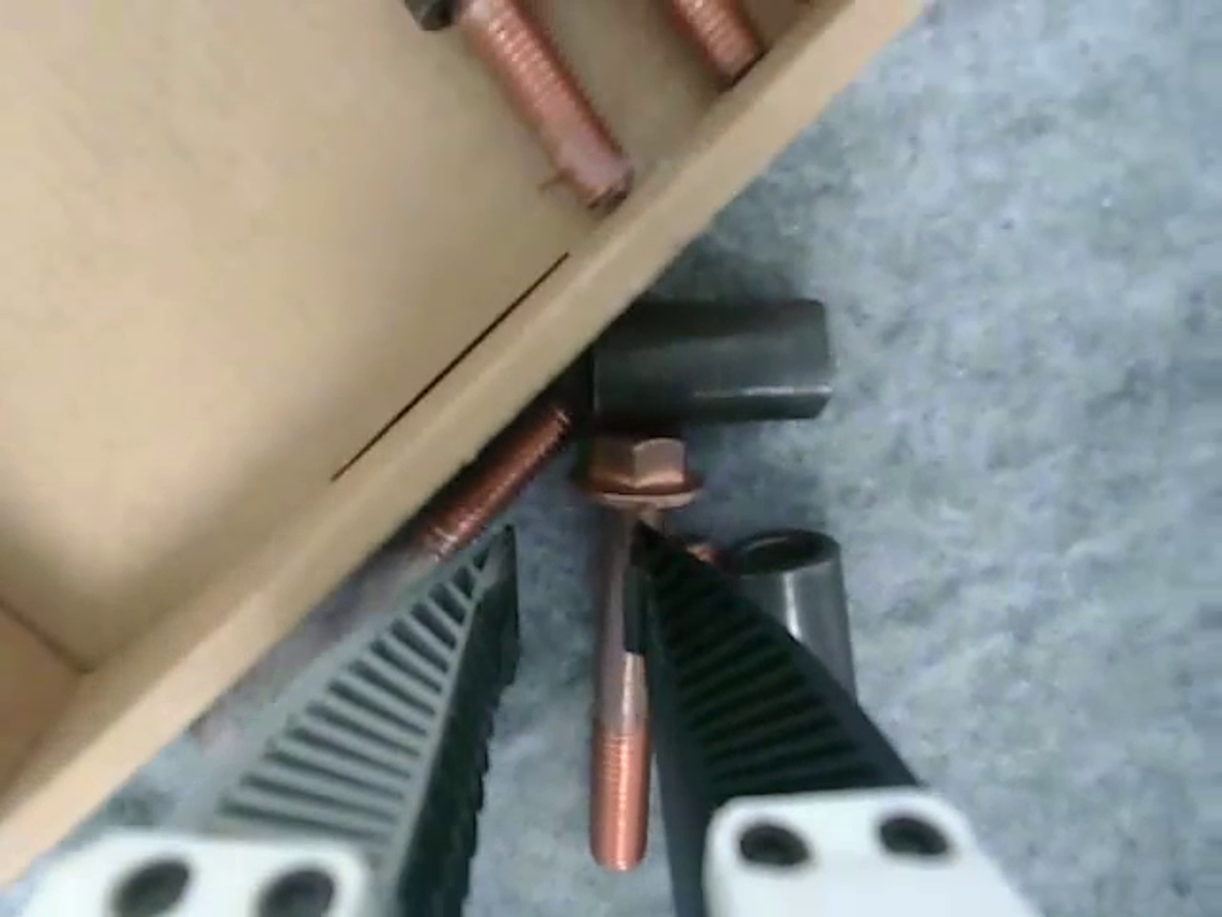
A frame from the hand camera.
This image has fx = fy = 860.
**Question:** Measured side to side, is the black sleeve larger than 3 centimetres? Return a boolean.
**Answer:** False

**Question:** Can u tell how long the black sleeve is
Report lengths in centimetres. No need to be exact. Number only.
**Answer:** 4

**Question:** How far apart are the copper bolt at x=615, y=709 and the black sleeve at x=711, y=363 in real space, point to point in centimetres? No need to be exact. Number only.
**Answer:** 6

